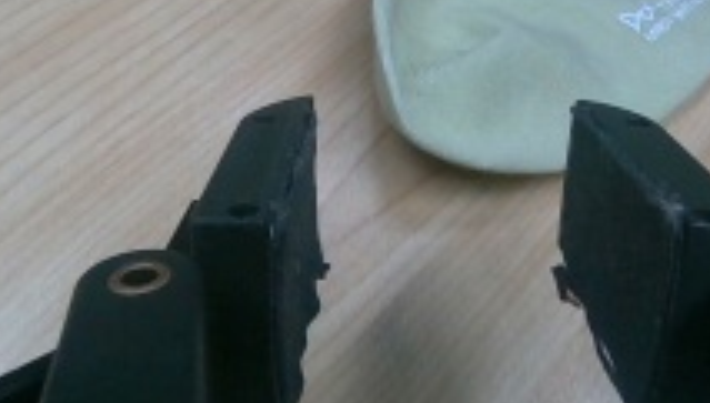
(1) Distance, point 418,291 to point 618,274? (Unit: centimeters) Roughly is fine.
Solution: 5 cm
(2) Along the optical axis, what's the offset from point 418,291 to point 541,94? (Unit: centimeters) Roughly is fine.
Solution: 2 cm
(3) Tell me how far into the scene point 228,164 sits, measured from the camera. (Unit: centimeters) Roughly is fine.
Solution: 9 cm
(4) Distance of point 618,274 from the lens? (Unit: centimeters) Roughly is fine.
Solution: 8 cm
